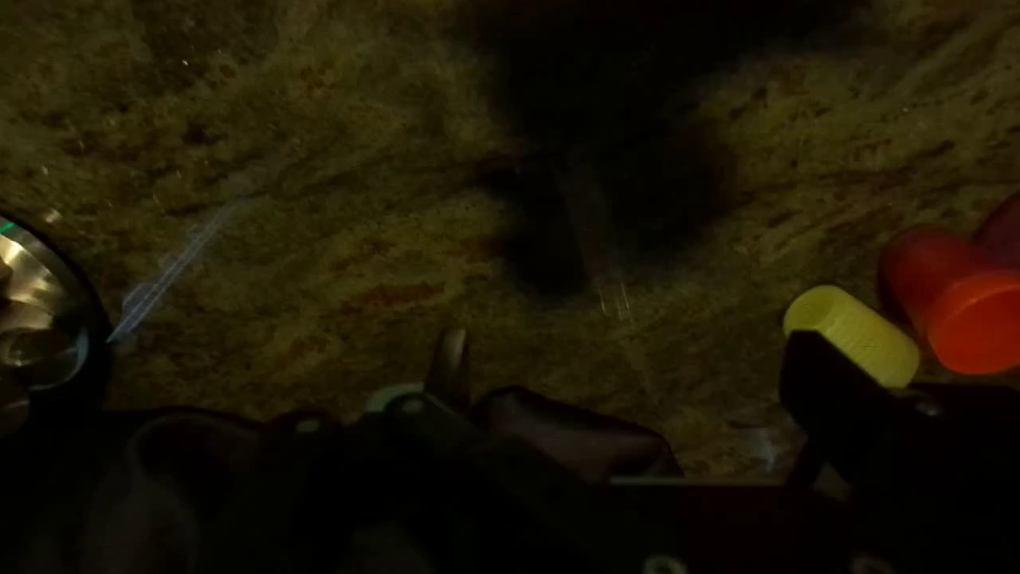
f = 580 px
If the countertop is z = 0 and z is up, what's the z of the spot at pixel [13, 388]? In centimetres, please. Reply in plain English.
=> The spot at pixel [13, 388] is 10.7 cm above the countertop.
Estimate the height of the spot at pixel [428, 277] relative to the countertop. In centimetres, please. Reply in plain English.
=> Measured up from the countertop, the spot at pixel [428, 277] is at 0.0 cm.
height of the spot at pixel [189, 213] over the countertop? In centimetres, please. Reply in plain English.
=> Measured up from the countertop, the spot at pixel [189, 213] is at 0.0 cm.
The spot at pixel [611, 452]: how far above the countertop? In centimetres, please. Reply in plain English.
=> The spot at pixel [611, 452] is 2.5 cm above the countertop.
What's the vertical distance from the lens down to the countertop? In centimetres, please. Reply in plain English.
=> The camera is 41.0 cm above the countertop.
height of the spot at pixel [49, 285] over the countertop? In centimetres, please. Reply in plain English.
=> Measured up from the countertop, the spot at pixel [49, 285] is at 2.0 cm.
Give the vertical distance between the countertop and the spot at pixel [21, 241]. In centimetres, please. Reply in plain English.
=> Relative to the countertop, the height of the spot at pixel [21, 241] is 1.5 cm.
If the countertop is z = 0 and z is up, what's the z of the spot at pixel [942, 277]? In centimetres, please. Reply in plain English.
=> Measured up from the countertop, the spot at pixel [942, 277] is at 6.7 cm.
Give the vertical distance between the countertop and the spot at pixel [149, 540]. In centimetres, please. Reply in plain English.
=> Measured up from the countertop, the spot at pixel [149, 540] is at 11.3 cm.
